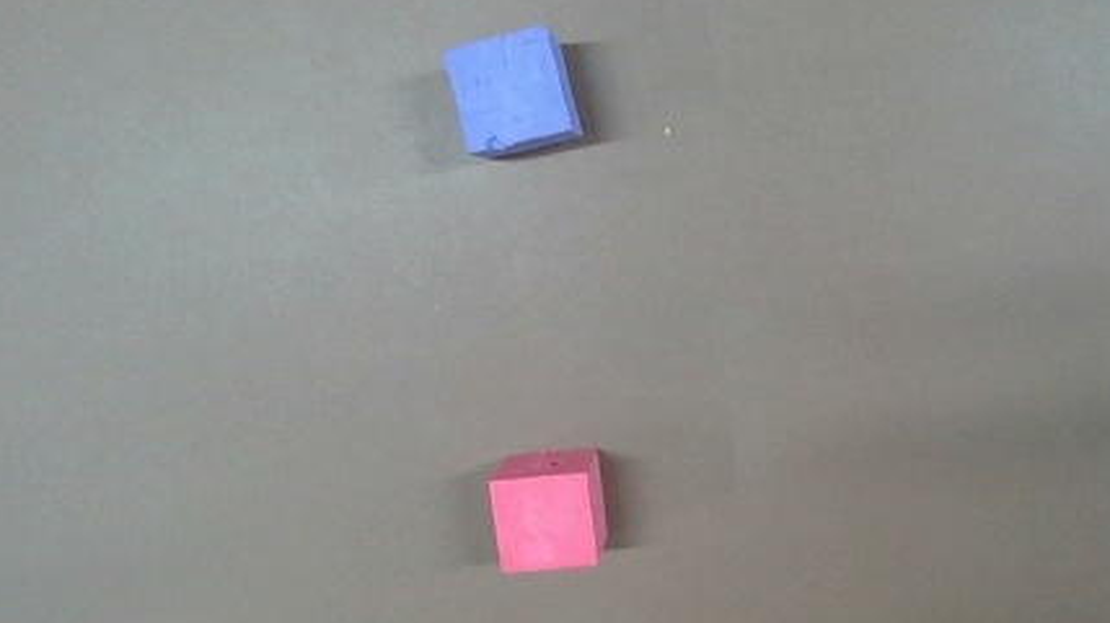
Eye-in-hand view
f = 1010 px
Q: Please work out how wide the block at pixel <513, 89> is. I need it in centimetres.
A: Around 6.3 centimetres
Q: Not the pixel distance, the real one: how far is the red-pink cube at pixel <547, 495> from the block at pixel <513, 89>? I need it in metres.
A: Around 0.237 metres
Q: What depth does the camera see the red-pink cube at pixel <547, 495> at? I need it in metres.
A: Around 0.605 metres
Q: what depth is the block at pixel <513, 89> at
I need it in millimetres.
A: Around 563 millimetres
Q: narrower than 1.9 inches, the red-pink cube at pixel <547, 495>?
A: No
